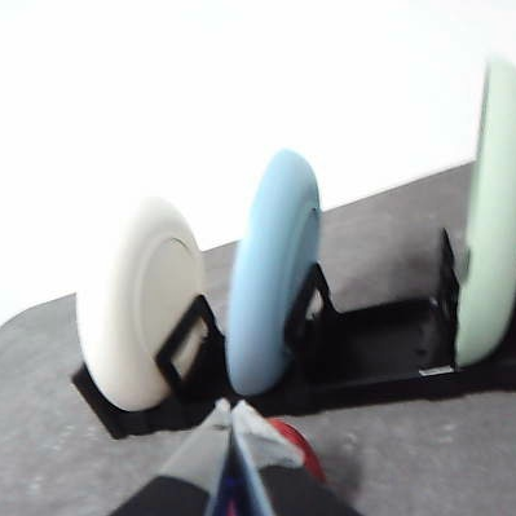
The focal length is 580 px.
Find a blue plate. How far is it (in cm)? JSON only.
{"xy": [278, 246], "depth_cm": 38.2}
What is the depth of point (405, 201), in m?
0.732
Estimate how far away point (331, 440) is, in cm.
42.9
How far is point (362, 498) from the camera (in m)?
0.372
